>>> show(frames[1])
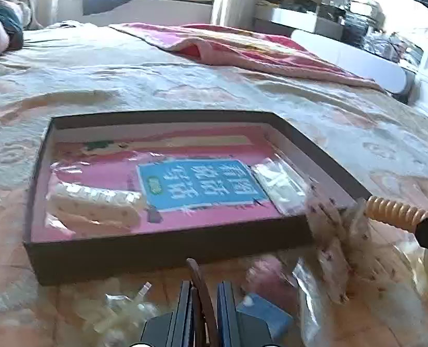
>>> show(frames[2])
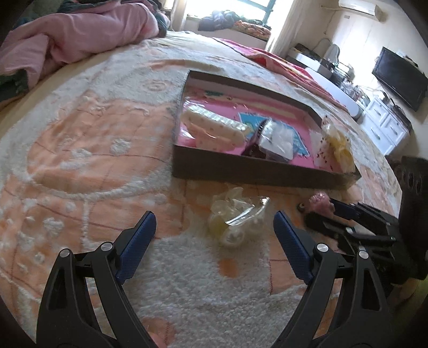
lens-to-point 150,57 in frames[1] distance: 83.4 centimeters.
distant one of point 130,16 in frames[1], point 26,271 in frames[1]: Point 130,16 in frames[1].
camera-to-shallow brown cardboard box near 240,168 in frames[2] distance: 15.2 centimeters.
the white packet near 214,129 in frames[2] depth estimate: 16.3 centimeters.
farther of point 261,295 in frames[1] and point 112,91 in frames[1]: Point 112,91 in frames[1].
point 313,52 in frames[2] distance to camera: 195.6 centimeters.
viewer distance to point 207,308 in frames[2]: 8.1 centimeters.
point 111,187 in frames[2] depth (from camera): 12.3 centimeters.
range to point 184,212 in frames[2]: 13.1 centimeters.
